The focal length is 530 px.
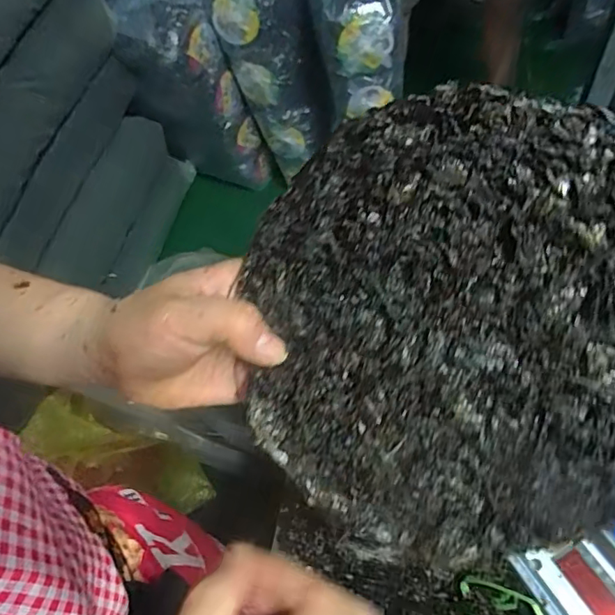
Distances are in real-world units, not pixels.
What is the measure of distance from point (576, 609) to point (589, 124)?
58.6 centimetres

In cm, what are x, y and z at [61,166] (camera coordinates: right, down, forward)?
(-68.8, -39.1, 153.6)

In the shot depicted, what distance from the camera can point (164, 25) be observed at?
1.46 meters

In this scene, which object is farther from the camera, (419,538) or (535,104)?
(419,538)

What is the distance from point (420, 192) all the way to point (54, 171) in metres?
1.49

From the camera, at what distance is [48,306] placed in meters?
0.29

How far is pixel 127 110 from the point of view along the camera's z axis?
1.77 m

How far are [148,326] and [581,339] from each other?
0.19 meters

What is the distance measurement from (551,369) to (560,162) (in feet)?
0.28

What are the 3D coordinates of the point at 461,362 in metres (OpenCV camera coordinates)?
(0.070, 0.025, 0.237)

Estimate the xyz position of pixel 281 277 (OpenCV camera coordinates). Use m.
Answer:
(-0.012, -0.014, 0.256)

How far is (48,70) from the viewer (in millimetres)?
1324

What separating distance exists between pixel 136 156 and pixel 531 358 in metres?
1.77

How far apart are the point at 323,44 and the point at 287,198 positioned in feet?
4.28

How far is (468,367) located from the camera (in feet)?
0.78

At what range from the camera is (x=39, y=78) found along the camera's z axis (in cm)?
128.7

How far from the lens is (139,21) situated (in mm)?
1524

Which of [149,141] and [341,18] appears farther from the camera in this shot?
[149,141]

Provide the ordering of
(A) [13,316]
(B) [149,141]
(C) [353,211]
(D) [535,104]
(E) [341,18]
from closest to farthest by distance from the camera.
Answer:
(D) [535,104] < (C) [353,211] < (A) [13,316] < (E) [341,18] < (B) [149,141]

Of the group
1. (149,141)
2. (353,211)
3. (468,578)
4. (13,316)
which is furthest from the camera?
(149,141)

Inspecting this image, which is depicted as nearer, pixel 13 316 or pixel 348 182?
pixel 348 182

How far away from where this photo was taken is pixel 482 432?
0.24 metres

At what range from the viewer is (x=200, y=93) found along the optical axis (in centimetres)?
167.6
